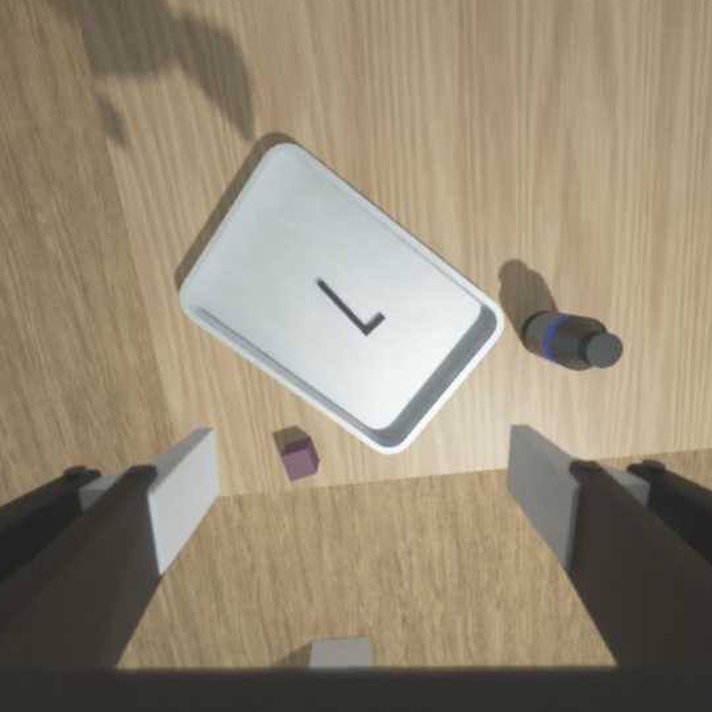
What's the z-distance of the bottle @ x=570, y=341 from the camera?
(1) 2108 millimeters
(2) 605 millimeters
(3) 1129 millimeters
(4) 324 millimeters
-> 4
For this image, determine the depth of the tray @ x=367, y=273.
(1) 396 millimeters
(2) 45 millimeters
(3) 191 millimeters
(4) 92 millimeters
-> 1
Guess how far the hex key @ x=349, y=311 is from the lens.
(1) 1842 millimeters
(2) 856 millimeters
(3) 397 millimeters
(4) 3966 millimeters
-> 3
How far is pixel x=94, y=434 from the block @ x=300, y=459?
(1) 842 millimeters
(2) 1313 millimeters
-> 2
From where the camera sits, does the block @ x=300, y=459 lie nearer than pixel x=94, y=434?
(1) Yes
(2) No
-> 1
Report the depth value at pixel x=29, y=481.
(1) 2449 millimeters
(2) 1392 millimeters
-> 2
